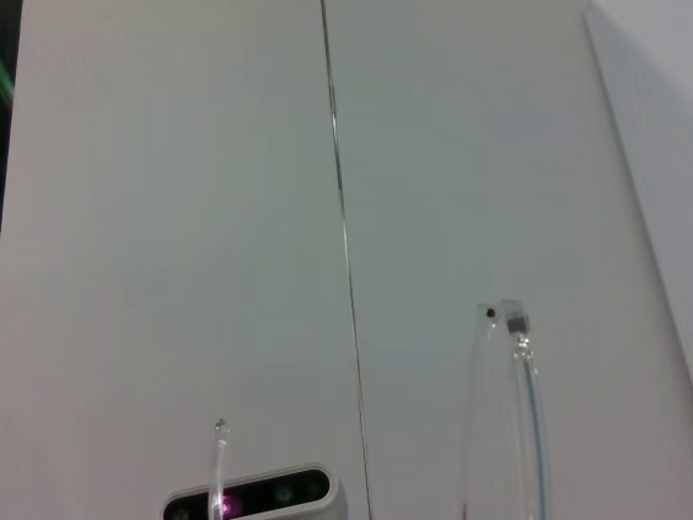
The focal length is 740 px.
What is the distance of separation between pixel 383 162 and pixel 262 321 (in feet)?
0.814

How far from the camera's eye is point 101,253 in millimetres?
855

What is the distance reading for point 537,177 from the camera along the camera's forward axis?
91.1 centimetres

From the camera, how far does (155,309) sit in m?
0.832

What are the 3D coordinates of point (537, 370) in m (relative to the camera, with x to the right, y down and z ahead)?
(0.210, 0.122, 0.824)

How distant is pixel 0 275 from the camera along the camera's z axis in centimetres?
84.2

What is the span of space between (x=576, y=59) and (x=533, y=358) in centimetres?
41.4

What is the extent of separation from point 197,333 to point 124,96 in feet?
1.079

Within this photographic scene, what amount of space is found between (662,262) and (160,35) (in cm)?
68.2

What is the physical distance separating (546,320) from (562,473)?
166mm

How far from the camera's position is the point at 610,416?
31.78 inches

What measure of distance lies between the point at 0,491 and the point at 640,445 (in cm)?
65.8

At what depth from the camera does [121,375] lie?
2.630 ft

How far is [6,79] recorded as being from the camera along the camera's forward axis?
2.675m

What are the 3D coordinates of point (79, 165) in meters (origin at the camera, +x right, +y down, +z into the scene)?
(-0.321, -0.114, 0.897)

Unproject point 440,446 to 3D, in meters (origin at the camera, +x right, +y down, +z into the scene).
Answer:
(0.099, 0.197, 0.790)

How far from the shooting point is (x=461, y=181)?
0.906m

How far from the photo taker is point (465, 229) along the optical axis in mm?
882
